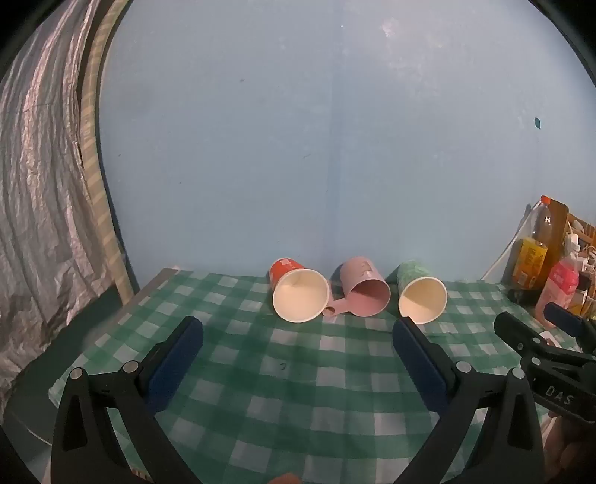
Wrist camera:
Q: What is the Euclidean distance between the blue wall at (317, 149) and the handle at (338, 306), in inches?
A: Just about 10.4 inches.
Q: Which has the larger depth value, the handle at (338, 306) or the surface at (400, 236)?
A: It would be the surface at (400, 236).
Q: What is the direct line distance between the red paper cup at (298, 294) and the green paper cup at (421, 294), in inches?
A: It's about 8.9 inches.
Q: depth of the blue wall at (317, 149)
Measure in inches.
A: That's 14.5 inches.
Q: dist the green checked tablecloth at (298, 391) to the surface at (336, 404), in inches?
A: Roughly 1.8 inches.
Q: How far does the camera sit from the surface at (366, 299), in inches?
A: About 15.0 inches.
